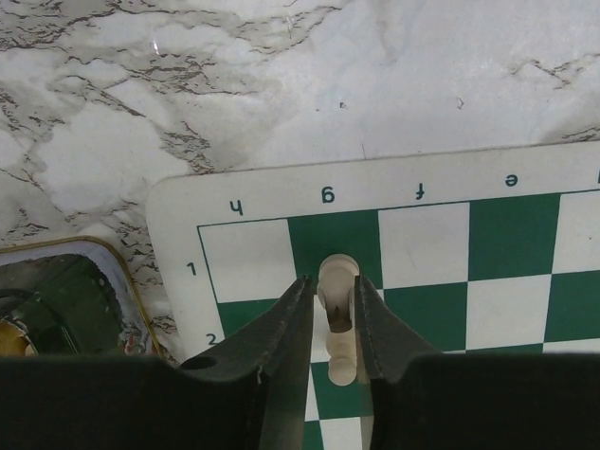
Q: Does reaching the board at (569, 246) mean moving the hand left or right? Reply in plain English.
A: To reach the board at (569, 246), the hand has to go right.
